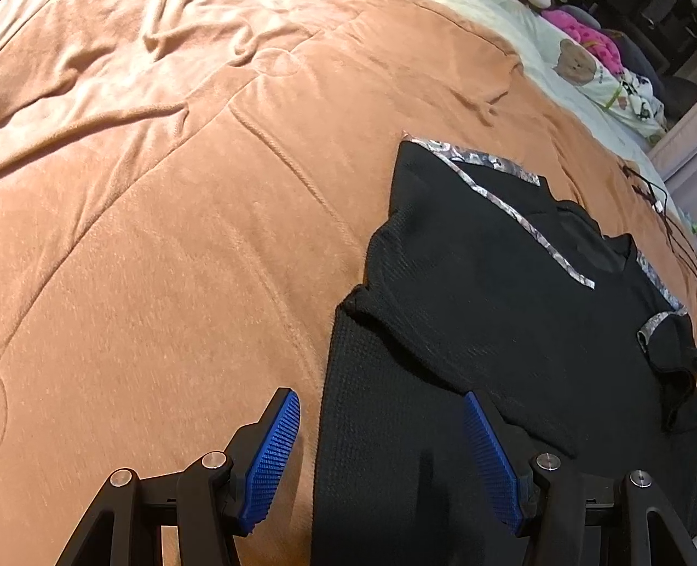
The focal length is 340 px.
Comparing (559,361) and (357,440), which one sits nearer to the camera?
(357,440)

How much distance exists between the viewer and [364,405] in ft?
0.50

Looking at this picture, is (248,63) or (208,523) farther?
(248,63)

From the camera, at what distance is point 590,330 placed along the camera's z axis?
23.9cm

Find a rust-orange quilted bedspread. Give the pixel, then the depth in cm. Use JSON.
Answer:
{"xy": [129, 199], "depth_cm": 17.6}

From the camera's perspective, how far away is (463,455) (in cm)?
15.1

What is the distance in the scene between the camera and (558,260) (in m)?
0.27

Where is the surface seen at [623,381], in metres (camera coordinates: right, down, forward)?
(0.253, 0.088, 0.224)

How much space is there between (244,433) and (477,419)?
71mm

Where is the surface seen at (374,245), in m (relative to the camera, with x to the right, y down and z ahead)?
(0.015, -0.023, 0.201)

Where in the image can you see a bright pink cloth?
(588,36)

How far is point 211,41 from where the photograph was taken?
0.887 ft

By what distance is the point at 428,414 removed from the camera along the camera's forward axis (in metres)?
0.16

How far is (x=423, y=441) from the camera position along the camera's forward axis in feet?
0.49

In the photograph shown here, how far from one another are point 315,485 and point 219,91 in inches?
11.96

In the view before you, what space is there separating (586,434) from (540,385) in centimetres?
6.3

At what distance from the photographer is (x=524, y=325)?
0.693 ft

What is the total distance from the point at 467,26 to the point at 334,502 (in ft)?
2.45
